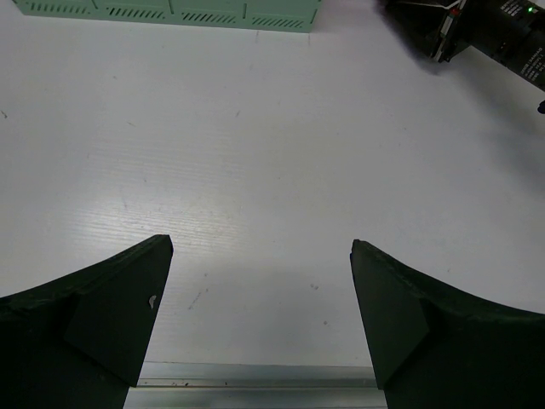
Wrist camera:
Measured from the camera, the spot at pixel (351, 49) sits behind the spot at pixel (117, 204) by 2.6in.
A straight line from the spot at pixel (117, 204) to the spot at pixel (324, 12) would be 13.3in long.
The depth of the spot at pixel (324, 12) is 16.4in.
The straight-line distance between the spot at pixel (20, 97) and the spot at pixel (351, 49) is 14.9in.
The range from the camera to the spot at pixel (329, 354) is 14.1in.
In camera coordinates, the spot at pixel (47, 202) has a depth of 13.4in.
